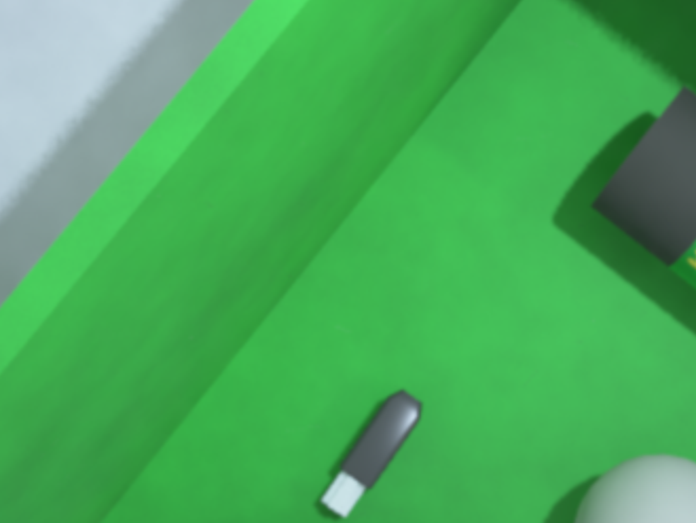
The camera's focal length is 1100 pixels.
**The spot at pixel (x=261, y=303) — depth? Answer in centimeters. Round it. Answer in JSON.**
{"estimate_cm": 44}

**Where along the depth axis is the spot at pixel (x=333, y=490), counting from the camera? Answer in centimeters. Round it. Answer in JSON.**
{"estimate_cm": 45}

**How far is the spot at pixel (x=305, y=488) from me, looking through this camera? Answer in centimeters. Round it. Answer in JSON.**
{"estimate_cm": 46}

